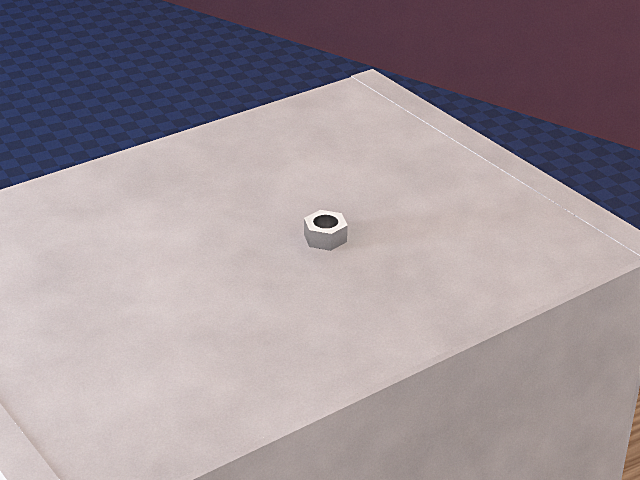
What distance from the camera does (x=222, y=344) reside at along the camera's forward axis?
0.574 metres

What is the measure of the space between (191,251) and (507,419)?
0.173 m

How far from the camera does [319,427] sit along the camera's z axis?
536 millimetres

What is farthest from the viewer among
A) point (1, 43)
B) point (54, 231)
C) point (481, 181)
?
point (1, 43)

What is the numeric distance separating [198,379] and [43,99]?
302.3 cm

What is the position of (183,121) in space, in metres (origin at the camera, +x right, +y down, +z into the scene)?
(-0.355, -0.308, 3.376)

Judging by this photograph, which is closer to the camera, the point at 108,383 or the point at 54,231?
the point at 108,383

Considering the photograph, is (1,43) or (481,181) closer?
(481,181)

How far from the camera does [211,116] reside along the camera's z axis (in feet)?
11.156

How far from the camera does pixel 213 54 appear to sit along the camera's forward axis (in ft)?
12.158

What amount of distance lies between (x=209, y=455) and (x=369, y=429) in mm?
78

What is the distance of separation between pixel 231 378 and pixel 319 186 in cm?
16.2

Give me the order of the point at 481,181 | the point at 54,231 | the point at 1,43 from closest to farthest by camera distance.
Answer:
the point at 54,231, the point at 481,181, the point at 1,43

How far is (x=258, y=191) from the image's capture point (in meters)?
0.680

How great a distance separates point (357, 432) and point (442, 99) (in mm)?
2996

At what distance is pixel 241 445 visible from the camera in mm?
520

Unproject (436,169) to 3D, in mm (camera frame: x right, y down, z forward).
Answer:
(63, -38, 701)

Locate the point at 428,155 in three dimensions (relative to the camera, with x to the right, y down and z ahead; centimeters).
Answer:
(6.0, -4.6, 71.4)

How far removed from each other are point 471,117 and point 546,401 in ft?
9.265

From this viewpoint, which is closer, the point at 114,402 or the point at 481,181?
the point at 114,402

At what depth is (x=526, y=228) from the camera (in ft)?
2.147

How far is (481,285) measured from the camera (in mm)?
613

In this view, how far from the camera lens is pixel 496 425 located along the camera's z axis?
0.618 m
